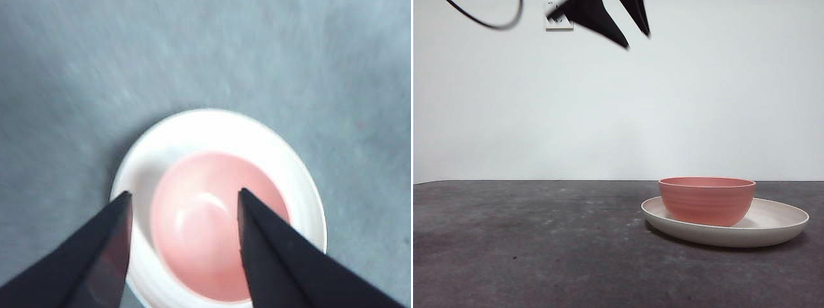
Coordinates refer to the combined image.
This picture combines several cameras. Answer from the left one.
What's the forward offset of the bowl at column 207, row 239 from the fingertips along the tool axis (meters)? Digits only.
0.202
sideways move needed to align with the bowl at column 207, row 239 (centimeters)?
right by 1.8
